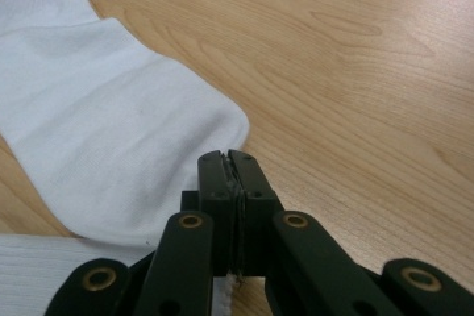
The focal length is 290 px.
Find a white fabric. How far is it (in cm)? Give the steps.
Location: (108, 117)
Edges: (25, 168), (136, 39)
Span in the image = √((136 - 25)² + (168 - 39)²) = 170 px
Physical span ≈ 8.6 cm
Depth = focal length × physical span / span in the image = 290 × 8.6 / 170 = 14.7 cm
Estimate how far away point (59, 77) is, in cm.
15.0
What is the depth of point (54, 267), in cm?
10.4
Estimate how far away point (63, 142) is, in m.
0.133
